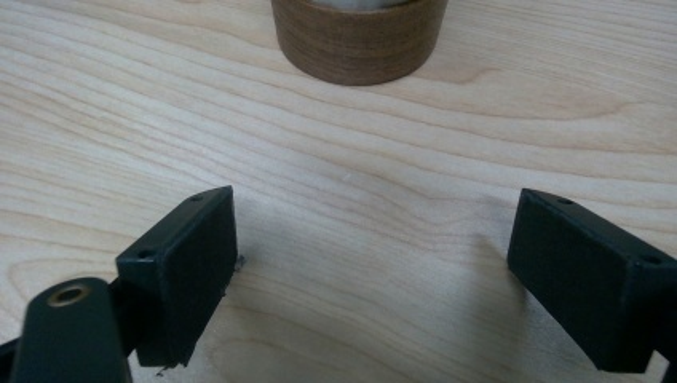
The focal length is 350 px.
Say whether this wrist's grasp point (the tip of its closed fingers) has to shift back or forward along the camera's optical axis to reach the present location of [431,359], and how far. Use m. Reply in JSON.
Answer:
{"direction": "back", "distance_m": 0.022}

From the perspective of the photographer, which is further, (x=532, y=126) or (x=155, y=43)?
(x=155, y=43)

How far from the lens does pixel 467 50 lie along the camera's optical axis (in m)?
0.145

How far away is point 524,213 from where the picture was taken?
8.4 centimetres

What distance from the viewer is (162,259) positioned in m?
0.058

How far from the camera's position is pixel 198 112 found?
130 millimetres

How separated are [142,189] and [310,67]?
2.93 inches

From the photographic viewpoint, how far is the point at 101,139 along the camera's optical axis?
0.125m

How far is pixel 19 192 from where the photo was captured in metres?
0.115

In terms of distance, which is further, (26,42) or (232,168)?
(26,42)

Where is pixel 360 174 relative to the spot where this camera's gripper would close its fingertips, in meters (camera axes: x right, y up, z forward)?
(-0.001, 0.012, 0.005)

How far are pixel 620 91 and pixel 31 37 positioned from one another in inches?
9.71

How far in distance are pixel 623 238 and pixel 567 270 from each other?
0.039 feet

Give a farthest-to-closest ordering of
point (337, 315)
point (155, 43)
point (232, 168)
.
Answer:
point (155, 43) > point (232, 168) > point (337, 315)

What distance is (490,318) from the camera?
0.095m

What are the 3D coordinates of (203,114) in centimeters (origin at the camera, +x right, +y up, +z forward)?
(-5.0, 2.9, 13.0)

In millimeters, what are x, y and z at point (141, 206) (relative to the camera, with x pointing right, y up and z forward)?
(-64, -5, 112)

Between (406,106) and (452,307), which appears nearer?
(452,307)

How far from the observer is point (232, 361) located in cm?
9.0

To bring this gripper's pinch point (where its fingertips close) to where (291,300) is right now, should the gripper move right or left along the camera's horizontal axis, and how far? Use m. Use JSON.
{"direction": "left", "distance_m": 0.022}

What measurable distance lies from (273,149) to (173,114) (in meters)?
0.043

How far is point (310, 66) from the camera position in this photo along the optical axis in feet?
0.438

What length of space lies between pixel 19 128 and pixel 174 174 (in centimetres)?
6.5

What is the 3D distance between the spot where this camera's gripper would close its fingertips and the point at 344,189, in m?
0.010

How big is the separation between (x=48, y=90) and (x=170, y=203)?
7.8 cm

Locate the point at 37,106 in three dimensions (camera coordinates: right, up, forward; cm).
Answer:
(-11.6, 3.3, 13.2)

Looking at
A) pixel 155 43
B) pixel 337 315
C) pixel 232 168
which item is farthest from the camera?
pixel 155 43
